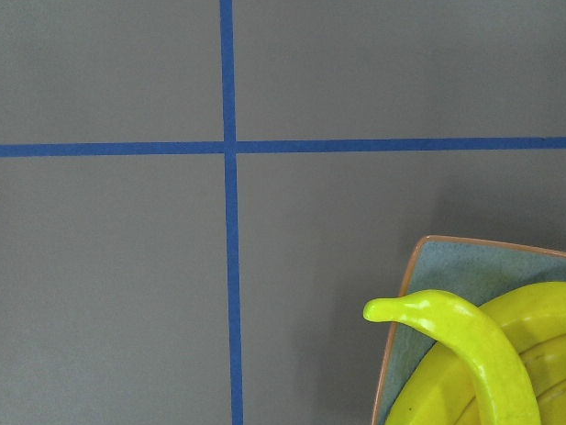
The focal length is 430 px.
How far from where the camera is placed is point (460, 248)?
31.1 cm

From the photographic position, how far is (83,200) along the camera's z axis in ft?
1.174

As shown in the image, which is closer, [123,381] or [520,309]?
[520,309]

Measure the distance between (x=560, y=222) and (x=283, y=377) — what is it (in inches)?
11.06

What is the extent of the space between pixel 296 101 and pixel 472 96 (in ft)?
0.494

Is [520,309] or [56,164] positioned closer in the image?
[520,309]

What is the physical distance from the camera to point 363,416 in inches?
15.05

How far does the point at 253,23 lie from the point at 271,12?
0.058 ft

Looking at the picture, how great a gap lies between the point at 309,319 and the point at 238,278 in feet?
0.239

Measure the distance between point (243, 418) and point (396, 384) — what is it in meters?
0.144

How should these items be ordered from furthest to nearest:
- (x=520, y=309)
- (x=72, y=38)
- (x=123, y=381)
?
1. (x=123, y=381)
2. (x=72, y=38)
3. (x=520, y=309)

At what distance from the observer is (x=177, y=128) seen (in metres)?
0.356

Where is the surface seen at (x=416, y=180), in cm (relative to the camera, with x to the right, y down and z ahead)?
(11.5, -2.8, 36.8)

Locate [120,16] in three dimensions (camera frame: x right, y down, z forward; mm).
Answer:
(-132, -160, 348)

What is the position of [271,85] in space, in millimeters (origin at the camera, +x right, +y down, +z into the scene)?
(-9, -106, 357)

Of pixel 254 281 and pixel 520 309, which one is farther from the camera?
pixel 254 281

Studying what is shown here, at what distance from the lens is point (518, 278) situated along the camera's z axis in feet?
1.088

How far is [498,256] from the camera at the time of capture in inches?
12.53

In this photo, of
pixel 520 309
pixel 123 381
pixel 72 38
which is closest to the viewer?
pixel 520 309

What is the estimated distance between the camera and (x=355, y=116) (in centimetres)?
36.2

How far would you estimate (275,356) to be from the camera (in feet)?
1.231

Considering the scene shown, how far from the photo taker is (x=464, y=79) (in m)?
0.363

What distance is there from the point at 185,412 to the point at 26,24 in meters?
0.353
